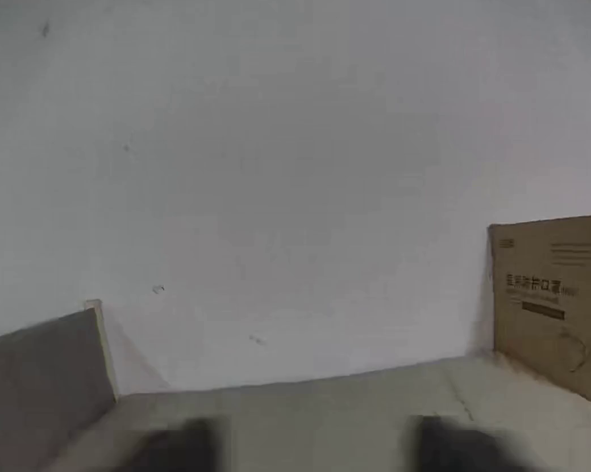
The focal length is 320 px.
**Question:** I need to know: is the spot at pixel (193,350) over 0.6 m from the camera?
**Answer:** yes

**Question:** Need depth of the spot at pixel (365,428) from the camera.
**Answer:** 67.3 cm

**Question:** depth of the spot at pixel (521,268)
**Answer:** 92.0 cm

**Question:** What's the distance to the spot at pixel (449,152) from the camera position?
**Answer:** 110.3 cm

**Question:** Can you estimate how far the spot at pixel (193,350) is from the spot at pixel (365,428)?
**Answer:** 66.9 cm

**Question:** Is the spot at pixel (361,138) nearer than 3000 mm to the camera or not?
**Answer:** yes

